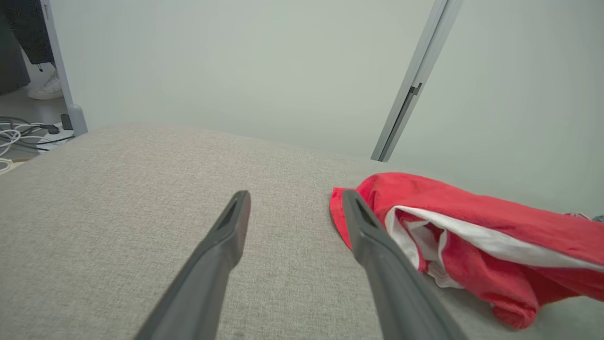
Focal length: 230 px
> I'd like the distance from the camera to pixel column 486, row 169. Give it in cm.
It's about 80.4 cm away.
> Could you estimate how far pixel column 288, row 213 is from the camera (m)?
The camera is 0.265 m from pixel column 288, row 213.
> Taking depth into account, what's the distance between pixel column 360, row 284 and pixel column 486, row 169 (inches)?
My estimate is 33.5 in.
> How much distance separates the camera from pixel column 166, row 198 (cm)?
Roughly 25.0 cm.
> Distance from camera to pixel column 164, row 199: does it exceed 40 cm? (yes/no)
No
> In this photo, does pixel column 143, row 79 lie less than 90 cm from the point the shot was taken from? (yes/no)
Yes
